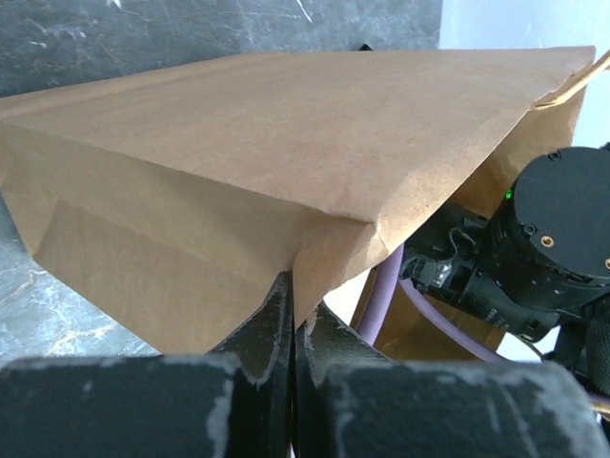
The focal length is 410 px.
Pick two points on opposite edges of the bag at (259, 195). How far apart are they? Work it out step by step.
Actual size ~ 37.7 cm
Edges: (22, 239), (571, 139)
Apparent size = sqrt((571 - 22)**2 + (239 - 139)**2) = 558 px
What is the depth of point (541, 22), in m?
0.665
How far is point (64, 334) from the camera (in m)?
0.354
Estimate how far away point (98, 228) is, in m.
0.207
